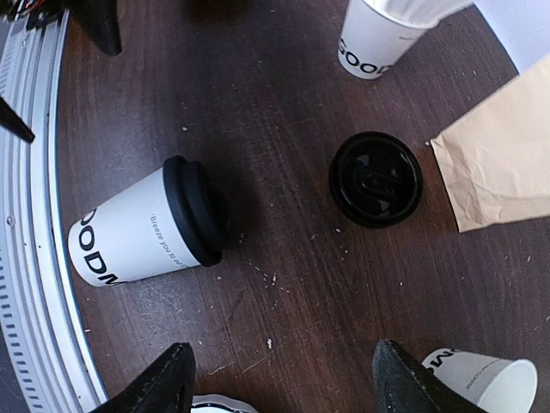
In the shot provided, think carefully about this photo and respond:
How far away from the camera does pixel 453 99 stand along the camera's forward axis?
32.2 centimetres

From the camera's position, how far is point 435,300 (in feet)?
0.890

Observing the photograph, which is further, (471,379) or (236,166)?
(236,166)

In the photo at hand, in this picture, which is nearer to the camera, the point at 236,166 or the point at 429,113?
the point at 236,166

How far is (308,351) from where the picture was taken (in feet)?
0.823

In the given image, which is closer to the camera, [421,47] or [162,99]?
[162,99]

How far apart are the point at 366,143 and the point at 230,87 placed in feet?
0.498

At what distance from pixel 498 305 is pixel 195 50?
47.9 centimetres

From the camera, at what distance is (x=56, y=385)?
209mm

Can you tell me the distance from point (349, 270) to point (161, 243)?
6.77 inches

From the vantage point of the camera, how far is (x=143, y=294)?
0.803 feet

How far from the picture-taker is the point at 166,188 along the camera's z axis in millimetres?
180

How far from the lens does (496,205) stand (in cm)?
21.8

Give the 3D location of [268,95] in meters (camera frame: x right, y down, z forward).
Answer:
(-0.011, -0.115, 0.293)

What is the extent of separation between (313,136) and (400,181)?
0.098 m

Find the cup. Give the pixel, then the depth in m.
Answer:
(491, 381), 0.154 m

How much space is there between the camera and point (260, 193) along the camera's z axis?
0.896 ft

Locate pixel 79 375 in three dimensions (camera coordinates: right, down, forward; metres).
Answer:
(-0.209, 0.179, 0.218)
